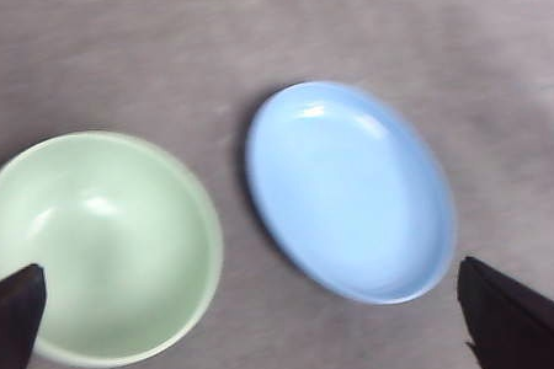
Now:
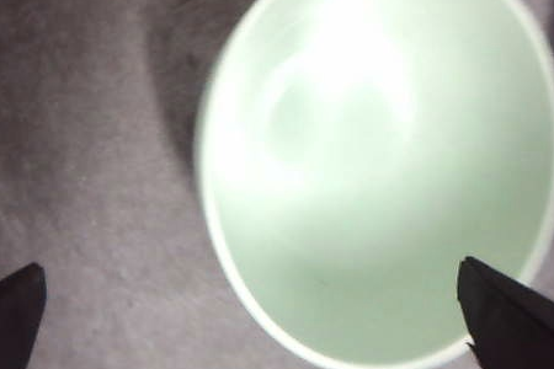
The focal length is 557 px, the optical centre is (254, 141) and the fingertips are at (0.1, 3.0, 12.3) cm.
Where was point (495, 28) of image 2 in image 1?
[166, 182]
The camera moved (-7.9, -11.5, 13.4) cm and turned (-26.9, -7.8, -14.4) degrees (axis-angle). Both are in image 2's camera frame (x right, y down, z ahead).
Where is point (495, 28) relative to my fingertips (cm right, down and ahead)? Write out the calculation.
Match in image 1: (166, 182)
Lens distortion: small
With the camera's turn undone = (166, 182) rotated by (26.9, 7.8, 14.4) degrees = (266, -104)
Shift in x = 266 - 495 = -229 px
Pixels from centre = 266 - 254 = 12 px
Depth = (focal length * move right - pixels from centre * move ahead) / shift = (557 * (-7.9) - 12 * 13.4) / (-229) = (-4400.3 - 160.8) / (-229) = -4561.1 / (-229) = 19.9 cm
Right of the camera = (x - centre x) * depth / focal length = (495 - 254) * 19.9 / 557 = 8.6 cm
Down from the camera = (y - centre y) * depth / focal length = (28 - 141) * 19.9 / 557 = -4.0 cm
Offset = (right, down, depth) - fingertips = (8.6, -4.0, 19.9) - (0.1, 3.0, 12.3) = (8.5, -7.0, 7.6) cm
If I closed now, would that point be between the fingertips? no
